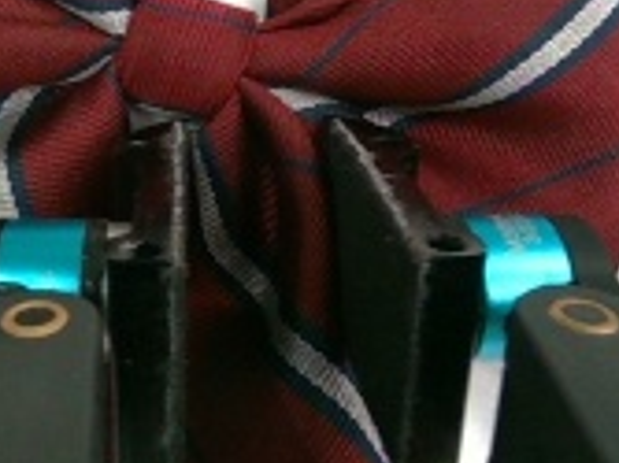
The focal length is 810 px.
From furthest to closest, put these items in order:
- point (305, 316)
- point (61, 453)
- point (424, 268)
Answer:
point (305, 316)
point (424, 268)
point (61, 453)

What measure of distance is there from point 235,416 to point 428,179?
0.036 metres

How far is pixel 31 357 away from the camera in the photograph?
0.192 feet

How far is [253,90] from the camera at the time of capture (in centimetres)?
9.5

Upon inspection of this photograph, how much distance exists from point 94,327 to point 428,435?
1.29 inches

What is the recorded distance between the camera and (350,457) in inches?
3.78

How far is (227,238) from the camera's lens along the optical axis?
0.093 meters

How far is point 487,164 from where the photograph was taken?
10.3 centimetres

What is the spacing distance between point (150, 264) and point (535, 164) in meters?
0.060

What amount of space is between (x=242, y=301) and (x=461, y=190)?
1.17 inches

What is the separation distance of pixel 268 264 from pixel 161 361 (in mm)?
25

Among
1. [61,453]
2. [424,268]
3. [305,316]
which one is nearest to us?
[61,453]

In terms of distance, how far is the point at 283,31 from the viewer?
0.101 metres

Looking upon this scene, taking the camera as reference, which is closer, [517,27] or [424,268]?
[424,268]

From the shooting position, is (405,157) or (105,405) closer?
(105,405)

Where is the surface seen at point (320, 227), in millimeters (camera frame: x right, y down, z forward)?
(1, -1, 89)

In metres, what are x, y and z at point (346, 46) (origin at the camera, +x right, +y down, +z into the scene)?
(0.004, -0.023, 0.100)

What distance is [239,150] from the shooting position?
0.310ft

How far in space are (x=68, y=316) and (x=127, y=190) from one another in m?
0.026

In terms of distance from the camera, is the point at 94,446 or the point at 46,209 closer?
the point at 94,446

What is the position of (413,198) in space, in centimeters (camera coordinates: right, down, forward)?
(0.9, -0.3, 7.8)

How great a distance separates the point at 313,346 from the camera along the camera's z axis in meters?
0.092

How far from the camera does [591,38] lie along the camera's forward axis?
102 millimetres
